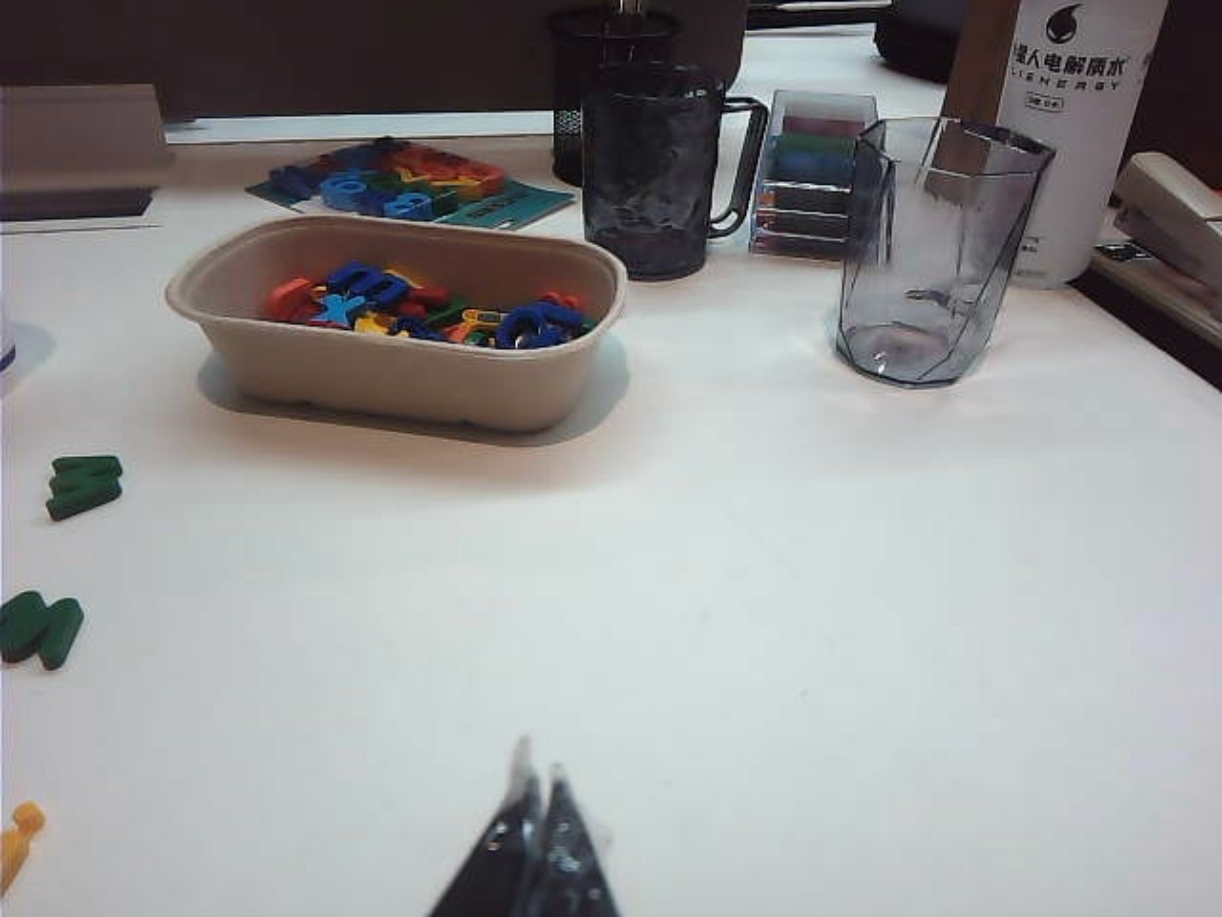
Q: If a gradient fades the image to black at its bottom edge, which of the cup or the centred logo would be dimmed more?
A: the cup
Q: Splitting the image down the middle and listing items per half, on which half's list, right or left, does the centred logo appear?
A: right
